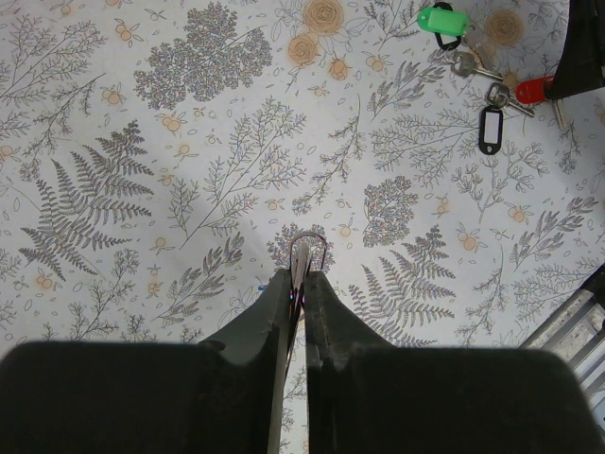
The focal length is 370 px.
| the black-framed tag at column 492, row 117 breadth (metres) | 0.02 |
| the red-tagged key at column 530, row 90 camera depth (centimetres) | 35 |
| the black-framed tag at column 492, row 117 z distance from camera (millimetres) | 357 |
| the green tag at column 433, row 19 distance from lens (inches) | 14 |
